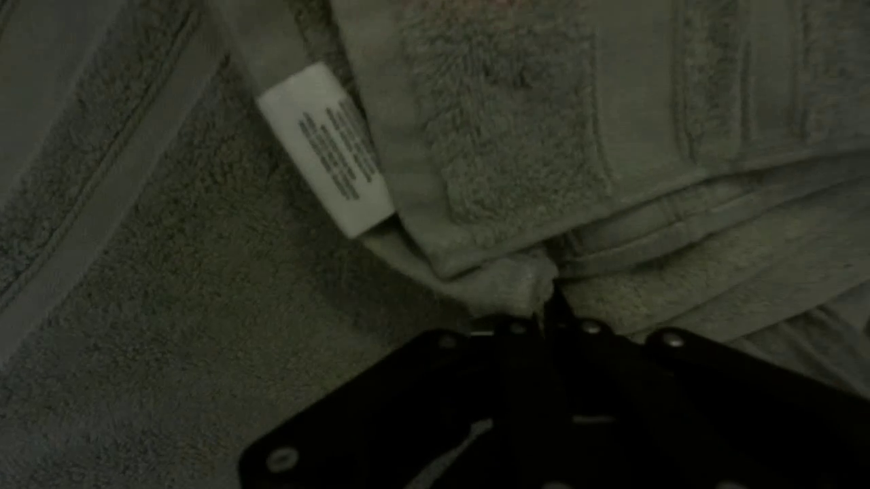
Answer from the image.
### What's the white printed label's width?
2.3 centimetres

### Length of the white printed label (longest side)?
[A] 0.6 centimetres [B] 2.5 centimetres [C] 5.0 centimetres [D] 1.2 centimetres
[C]

